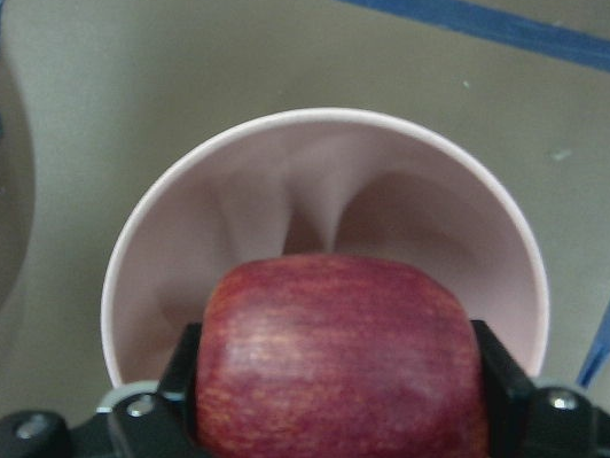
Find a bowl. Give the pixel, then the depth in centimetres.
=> (263, 193), 19.0 cm
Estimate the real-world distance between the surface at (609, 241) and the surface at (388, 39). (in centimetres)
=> 10.9
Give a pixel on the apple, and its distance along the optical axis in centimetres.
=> (338, 342), 12.1 cm
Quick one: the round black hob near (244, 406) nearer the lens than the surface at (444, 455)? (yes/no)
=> not in this picture
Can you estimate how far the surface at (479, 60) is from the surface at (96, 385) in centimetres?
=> 18.4
